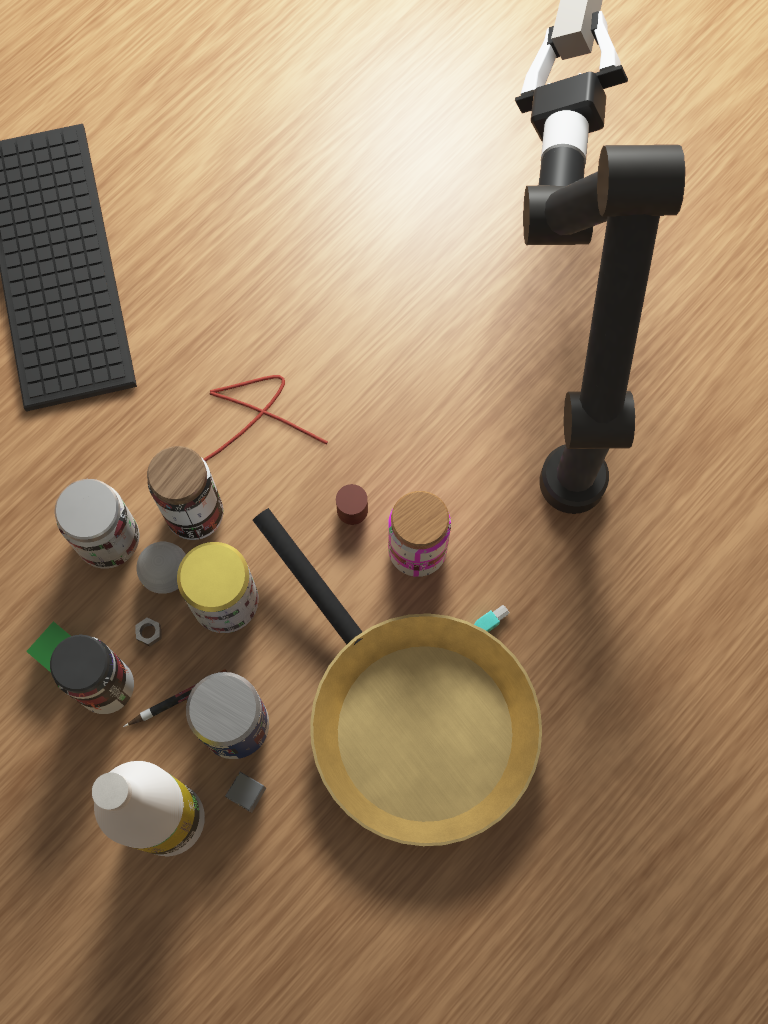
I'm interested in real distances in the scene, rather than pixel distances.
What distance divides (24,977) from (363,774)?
397 millimetres

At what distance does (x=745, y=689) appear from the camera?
1396mm

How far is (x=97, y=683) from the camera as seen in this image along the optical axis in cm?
126.6

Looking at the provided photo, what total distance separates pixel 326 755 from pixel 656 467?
49.5 centimetres

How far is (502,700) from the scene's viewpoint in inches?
54.66

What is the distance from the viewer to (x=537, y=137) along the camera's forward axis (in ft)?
5.26

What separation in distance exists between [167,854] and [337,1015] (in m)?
0.23

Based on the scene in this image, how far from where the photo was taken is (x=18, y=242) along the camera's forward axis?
1545 mm

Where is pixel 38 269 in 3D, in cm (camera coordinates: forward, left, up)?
(153.5, 40.9, 28.7)

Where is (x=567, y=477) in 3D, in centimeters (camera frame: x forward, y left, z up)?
(139.9, -19.8, 3.7)

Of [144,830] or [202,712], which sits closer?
[144,830]

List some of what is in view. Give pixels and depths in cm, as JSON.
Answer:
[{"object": "jar", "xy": [91, 674], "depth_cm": 126.5}]

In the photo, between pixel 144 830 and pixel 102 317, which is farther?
pixel 102 317

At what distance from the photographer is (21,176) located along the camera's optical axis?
1573 millimetres

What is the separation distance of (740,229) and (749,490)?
33.3 centimetres

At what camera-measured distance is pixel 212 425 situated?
1489 millimetres

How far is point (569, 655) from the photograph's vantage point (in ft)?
4.62

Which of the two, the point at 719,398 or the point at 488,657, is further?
the point at 719,398
